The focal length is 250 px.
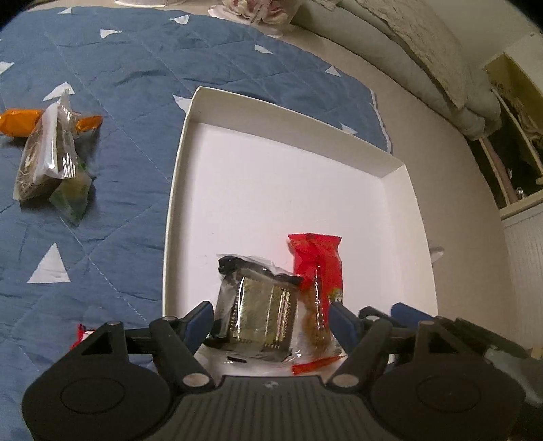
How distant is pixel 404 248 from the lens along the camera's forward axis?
13.62 inches

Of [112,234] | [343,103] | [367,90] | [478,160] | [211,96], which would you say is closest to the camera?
[112,234]

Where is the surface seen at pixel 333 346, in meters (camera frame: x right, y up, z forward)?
(0.058, -0.091, 0.217)

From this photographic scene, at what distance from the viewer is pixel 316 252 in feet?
0.797

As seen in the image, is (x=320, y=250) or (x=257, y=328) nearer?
(x=257, y=328)

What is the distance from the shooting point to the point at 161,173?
0.227 m

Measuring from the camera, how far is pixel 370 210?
0.352m

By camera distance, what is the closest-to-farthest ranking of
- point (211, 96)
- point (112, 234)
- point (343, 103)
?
point (112, 234) < point (211, 96) < point (343, 103)

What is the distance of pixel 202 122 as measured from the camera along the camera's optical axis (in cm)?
26.2

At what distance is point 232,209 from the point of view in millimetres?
248

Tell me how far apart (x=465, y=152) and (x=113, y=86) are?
4.571ft

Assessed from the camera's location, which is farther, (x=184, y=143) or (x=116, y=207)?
(x=184, y=143)

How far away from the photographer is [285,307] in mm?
202

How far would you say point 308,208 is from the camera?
0.964ft

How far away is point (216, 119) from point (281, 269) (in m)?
0.186

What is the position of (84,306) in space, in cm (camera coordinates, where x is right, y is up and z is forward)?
(-15.1, -4.7, 16.0)

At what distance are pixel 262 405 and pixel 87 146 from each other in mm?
276

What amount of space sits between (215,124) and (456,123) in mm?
1278

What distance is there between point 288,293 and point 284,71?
38.3 cm

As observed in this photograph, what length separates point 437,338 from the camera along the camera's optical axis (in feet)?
0.256

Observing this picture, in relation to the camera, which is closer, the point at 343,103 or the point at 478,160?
the point at 343,103

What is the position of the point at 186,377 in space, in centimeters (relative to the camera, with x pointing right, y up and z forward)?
(-2.4, -3.6, 6.2)

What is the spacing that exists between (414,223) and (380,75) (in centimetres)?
69.3
